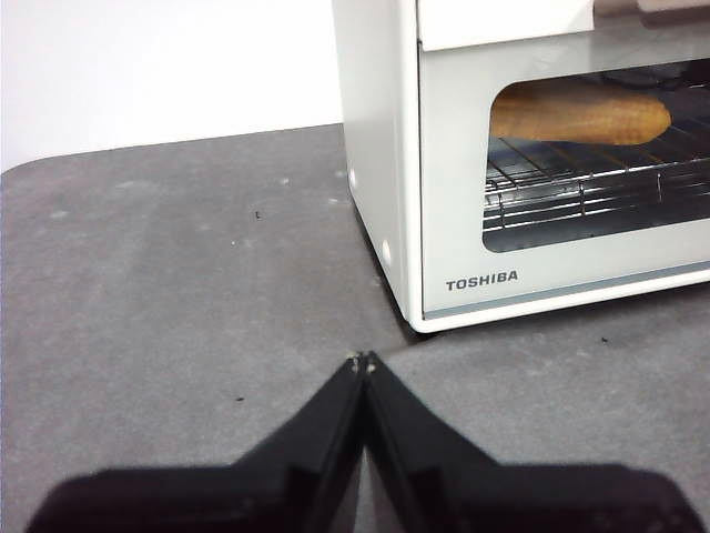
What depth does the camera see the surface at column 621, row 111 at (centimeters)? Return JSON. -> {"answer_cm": 27.6}
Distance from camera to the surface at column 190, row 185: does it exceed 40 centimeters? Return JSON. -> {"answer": true}
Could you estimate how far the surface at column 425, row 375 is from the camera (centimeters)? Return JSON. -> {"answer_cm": 29.0}
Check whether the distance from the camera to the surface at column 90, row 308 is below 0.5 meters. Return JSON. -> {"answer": true}
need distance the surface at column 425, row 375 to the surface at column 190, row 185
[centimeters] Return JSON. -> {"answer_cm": 38.6}
